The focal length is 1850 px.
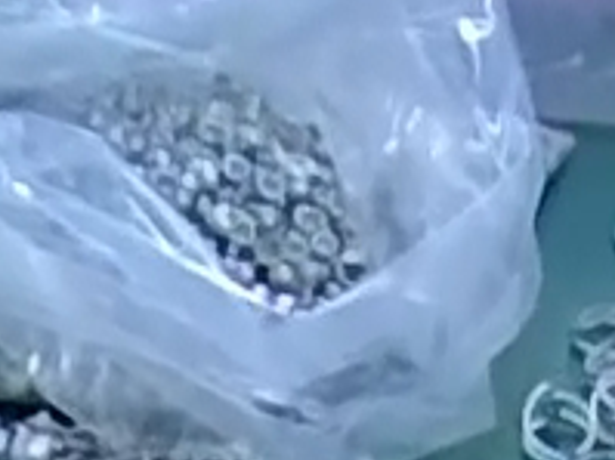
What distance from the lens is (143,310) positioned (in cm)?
46.7

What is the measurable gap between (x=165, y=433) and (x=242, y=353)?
1.71 inches

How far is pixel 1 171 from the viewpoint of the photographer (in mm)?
502

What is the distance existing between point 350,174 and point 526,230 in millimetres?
73

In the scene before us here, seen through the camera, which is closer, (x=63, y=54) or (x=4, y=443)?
(x=4, y=443)

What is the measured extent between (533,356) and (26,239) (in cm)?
14.1

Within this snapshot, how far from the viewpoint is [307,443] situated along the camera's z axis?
0.473 meters

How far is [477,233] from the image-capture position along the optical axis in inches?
18.39

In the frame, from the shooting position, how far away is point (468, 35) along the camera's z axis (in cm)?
49.9

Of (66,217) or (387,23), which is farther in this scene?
(387,23)

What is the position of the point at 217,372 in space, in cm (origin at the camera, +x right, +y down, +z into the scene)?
(-2.2, 3.5, 46.3)

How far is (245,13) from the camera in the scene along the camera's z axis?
0.551 metres

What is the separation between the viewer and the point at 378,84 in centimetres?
53.2

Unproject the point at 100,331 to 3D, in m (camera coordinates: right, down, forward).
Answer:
(-0.052, 0.026, 0.480)

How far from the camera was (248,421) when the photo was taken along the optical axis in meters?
0.472

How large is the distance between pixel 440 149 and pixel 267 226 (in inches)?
2.10

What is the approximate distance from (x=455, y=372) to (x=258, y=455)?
0.055m

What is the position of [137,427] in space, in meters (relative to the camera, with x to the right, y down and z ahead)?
(-0.044, 0.052, 0.494)

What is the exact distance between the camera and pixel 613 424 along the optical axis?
0.478 m
